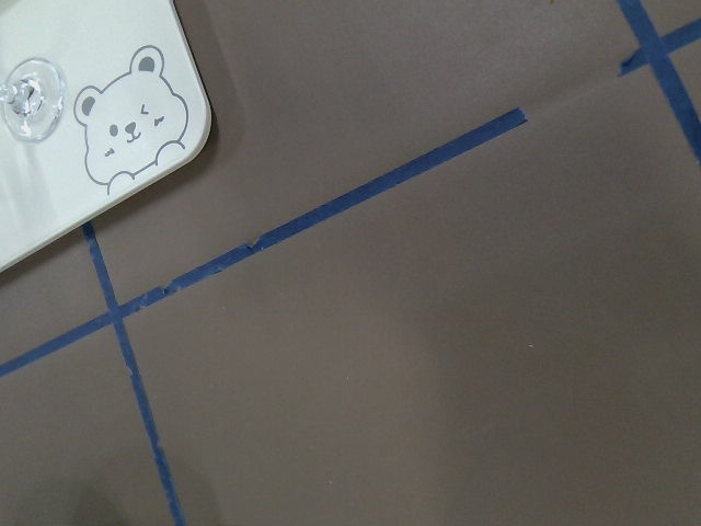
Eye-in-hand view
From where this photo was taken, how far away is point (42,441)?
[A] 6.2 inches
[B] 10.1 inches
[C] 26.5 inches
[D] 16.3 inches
D

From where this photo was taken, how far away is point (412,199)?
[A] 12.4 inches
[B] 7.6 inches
A

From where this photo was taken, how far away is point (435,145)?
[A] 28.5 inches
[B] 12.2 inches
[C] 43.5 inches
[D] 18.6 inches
B

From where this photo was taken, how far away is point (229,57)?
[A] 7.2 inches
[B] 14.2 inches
B

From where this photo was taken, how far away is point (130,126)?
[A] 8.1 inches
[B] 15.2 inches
B

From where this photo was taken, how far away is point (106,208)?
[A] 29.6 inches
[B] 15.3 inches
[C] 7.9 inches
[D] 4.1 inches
B

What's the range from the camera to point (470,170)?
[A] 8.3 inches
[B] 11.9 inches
B

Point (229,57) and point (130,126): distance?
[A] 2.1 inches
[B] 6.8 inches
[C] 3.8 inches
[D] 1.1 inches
C

